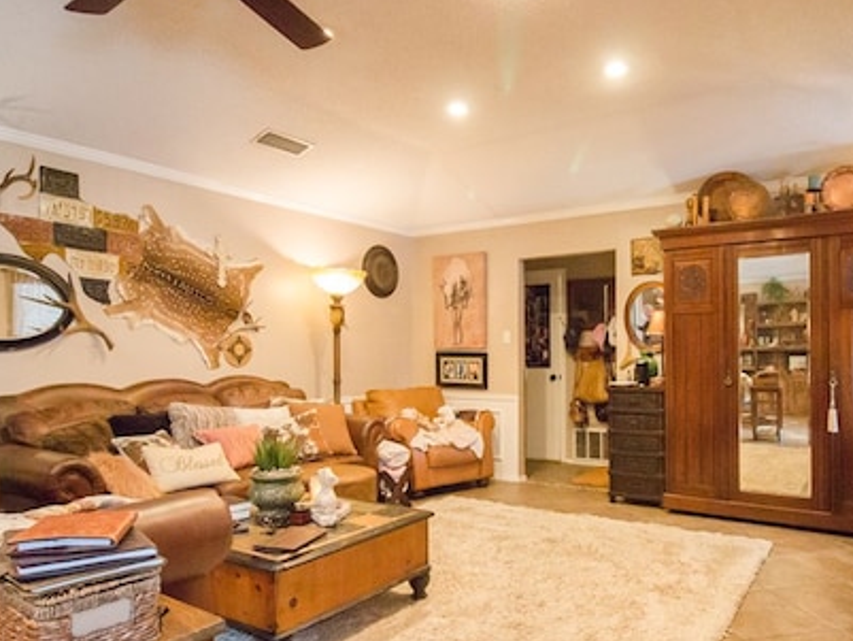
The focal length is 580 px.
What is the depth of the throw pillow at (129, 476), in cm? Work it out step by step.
Opposite edges: (91, 453), (150, 499)
Real span ≈ 36.8 cm
Apparent span = √((150 - 91)² + (499 - 453)²) = 75 px
Depth = focal length · real span / apparent span = 580 · 36.8 / 75 = 284.6 cm
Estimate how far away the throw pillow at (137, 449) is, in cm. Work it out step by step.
Opposite edges: (115, 452), (174, 442)
Real span ≈ 34.8 cm
Apparent span = √((174 - 115)² + (452 - 442)²) = 60 px
Depth = focal length · real span / apparent span = 580 · 34.8 / 60 = 336.4 cm
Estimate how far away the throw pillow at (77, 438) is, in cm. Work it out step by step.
Opposite edges: (42, 446), (112, 434)
Real span ≈ 39.6 cm
Apparent span = √((112 - 42)² + (446 - 434)²) = 71 px
Depth = focal length · real span / apparent span = 580 · 39.6 / 71 = 323.5 cm
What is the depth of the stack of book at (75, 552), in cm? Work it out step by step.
Opposite edges: (6, 580), (156, 547)
Real span ≈ 29.0 cm
Apparent span = √((156 - 6)² + (580 - 547)²) = 154 px
Depth = focal length · real span / apparent span = 580 · 29.0 / 154 = 109.2 cm
